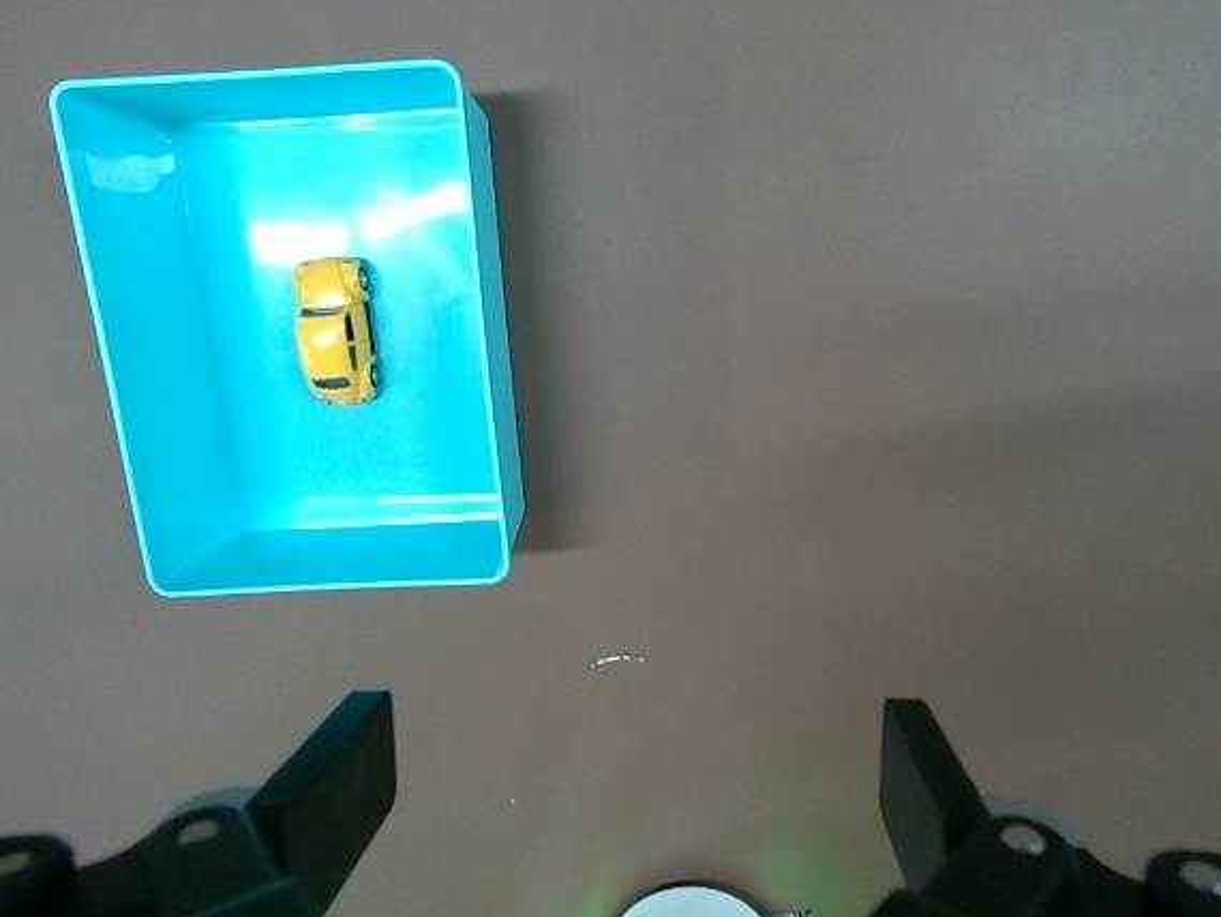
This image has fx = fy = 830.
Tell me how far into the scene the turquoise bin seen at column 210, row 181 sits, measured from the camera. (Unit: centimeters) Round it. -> Approx. 58 cm.
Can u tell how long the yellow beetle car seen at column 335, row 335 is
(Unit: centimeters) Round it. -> Approx. 10 cm.
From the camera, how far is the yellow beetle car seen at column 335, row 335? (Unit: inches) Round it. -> Approx. 22 in.
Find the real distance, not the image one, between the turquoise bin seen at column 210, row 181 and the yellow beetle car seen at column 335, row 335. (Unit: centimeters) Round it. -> Approx. 15 cm.
